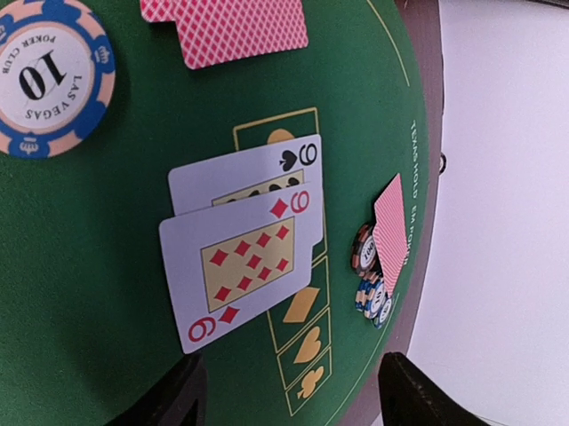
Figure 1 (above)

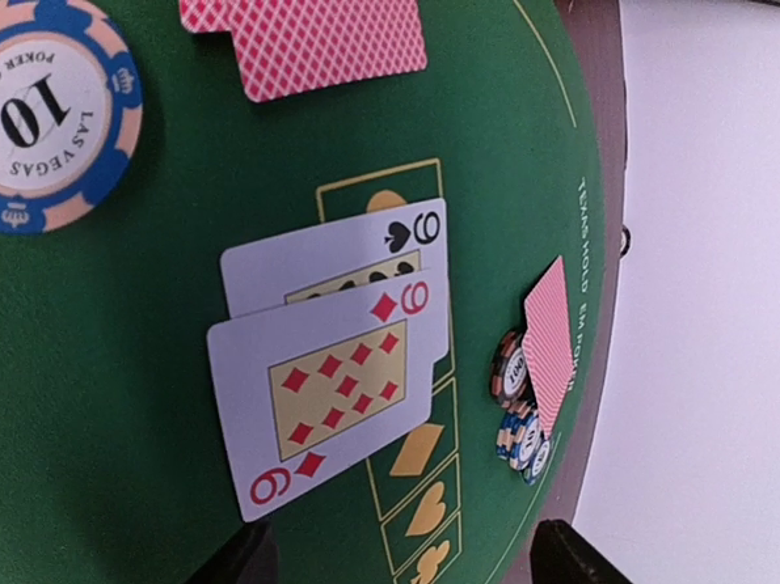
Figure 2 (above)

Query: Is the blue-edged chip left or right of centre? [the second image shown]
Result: left
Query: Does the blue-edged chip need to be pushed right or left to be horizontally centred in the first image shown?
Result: right
